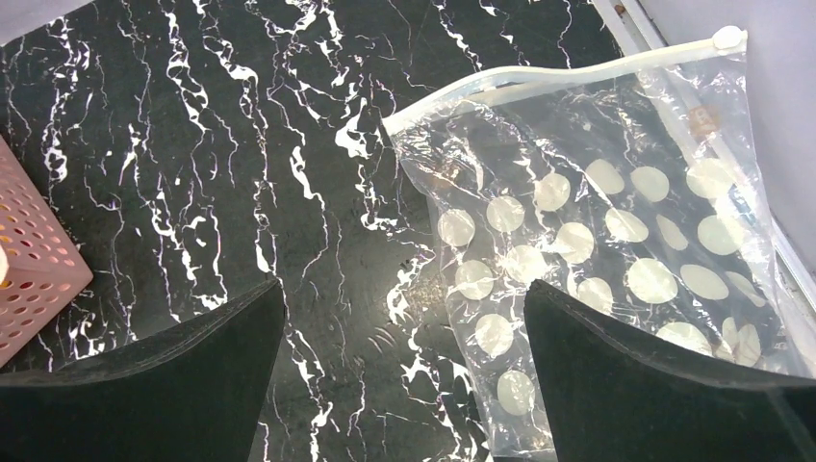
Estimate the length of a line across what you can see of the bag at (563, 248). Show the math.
True size ≈ 23.9 cm
Opposite edges: (446, 283), (762, 189)
Size in the image = √((762 - 446)² + (283 - 189)²) = 330 px
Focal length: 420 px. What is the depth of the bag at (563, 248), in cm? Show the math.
Depth = focal length × true size / size in the image = 420 × 23.9 / 330 = 30.4 cm
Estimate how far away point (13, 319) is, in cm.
34.8
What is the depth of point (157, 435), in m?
0.074
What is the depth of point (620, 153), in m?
0.323
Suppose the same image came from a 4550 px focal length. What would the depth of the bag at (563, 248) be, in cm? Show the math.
Depth = focal length × true size / size in the image = 4550 × 23.9 / 330 = 329.5 cm
